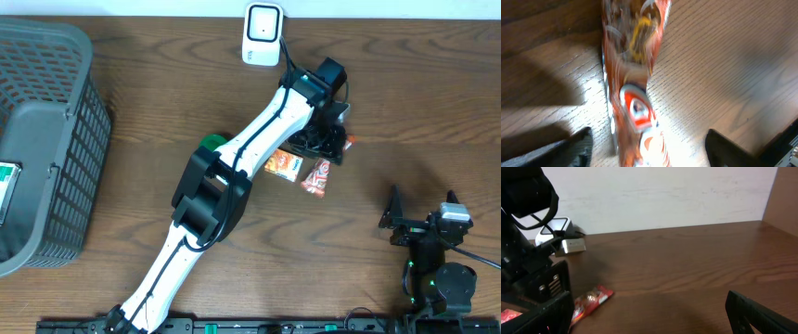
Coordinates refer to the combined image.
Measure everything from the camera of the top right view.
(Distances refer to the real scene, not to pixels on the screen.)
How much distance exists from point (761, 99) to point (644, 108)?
0.757 ft

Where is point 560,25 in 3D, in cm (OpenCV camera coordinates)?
(-5.1, -3.3, 8.6)

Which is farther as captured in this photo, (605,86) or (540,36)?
(605,86)

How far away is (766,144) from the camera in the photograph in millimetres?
321

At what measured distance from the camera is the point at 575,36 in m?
0.091

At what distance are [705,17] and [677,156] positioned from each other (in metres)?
0.160

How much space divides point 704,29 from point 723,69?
0.057 m

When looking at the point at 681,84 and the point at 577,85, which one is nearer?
the point at 577,85

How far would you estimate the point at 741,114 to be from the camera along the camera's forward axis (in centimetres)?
22.2

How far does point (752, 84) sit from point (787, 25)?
83 mm

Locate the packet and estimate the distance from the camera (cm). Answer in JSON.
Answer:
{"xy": [635, 92], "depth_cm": 8.5}

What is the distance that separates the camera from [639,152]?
0.081 metres

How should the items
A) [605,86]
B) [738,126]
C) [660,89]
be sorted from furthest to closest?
[738,126] > [660,89] > [605,86]

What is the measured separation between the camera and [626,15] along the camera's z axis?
78 mm

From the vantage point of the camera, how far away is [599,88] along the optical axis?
0.361 ft

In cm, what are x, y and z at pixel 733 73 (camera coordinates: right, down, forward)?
(9.7, -1.3, 17.5)

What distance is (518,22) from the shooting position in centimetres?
7.7

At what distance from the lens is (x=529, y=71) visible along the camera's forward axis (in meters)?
0.087
